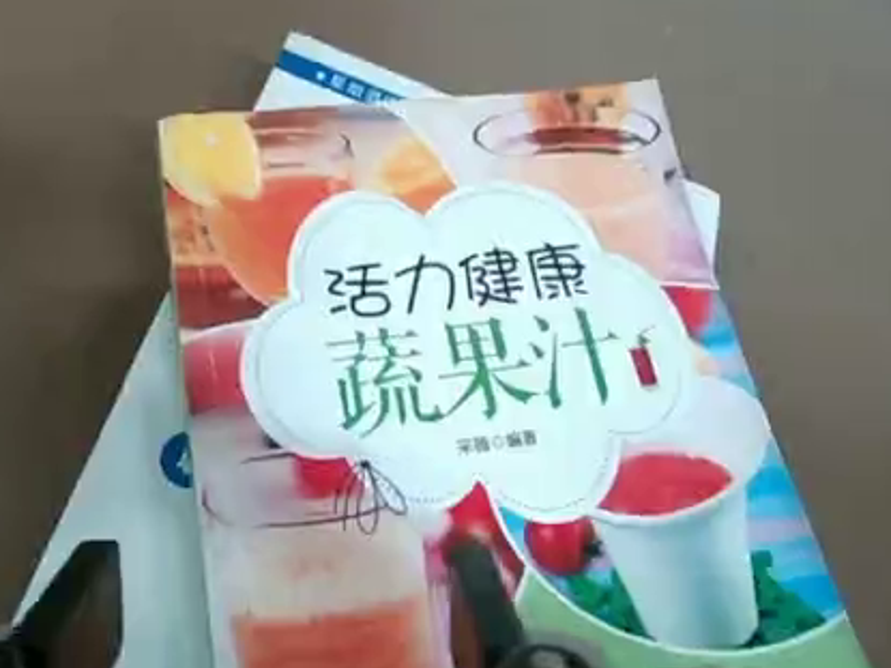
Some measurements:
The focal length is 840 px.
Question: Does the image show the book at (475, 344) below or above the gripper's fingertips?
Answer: above

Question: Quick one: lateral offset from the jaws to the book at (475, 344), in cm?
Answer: 5.0 cm right

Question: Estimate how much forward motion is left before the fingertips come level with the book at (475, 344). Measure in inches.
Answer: 4.2 in

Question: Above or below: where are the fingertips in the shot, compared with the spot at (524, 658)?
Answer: above

